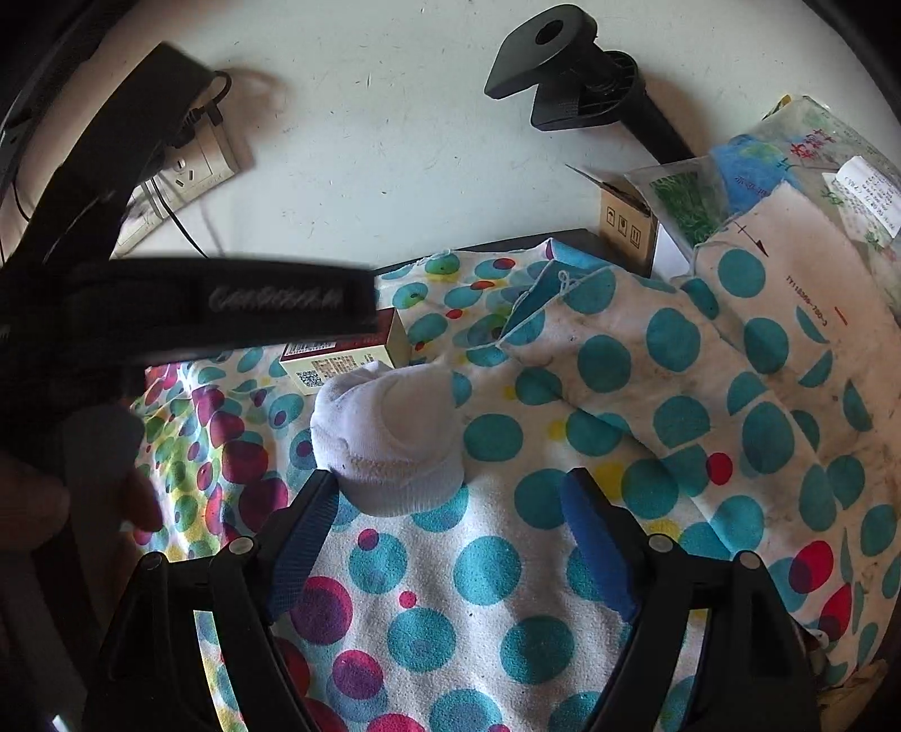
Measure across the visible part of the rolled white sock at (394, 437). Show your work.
Physical size ≈ 5.4 cm
Opposite edges: (313, 447), (463, 430)
Size in pixels = sqrt((463 - 313)^2 + (447 - 430)^2) = 151 px
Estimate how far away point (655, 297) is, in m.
0.116
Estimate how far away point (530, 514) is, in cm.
11.5
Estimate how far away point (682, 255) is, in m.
0.142
